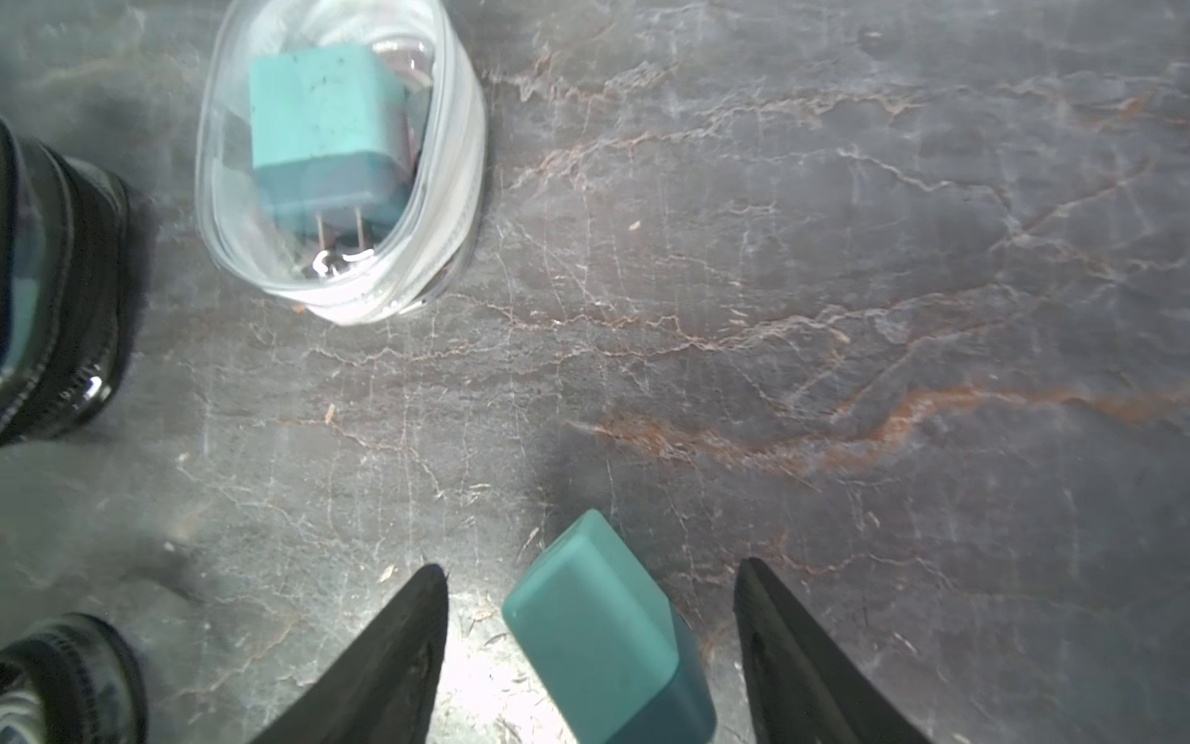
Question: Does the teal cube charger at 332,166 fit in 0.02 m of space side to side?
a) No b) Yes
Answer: a

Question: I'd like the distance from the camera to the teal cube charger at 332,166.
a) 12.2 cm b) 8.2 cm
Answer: a

